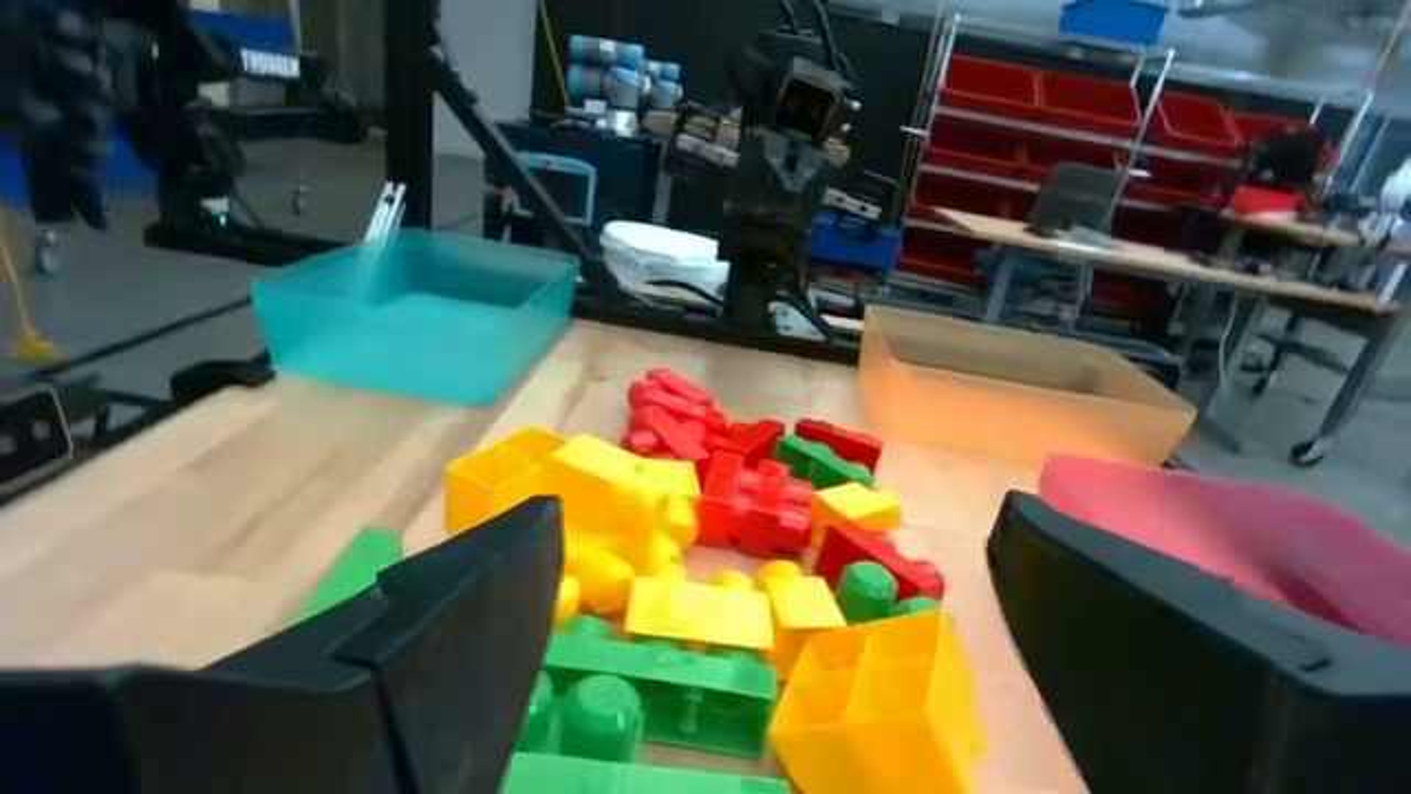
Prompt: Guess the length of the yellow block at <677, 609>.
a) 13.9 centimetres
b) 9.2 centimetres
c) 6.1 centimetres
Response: c

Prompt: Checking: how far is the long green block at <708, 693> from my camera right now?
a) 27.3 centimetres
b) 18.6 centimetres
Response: a

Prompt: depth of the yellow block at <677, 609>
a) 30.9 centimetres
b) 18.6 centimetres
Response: a

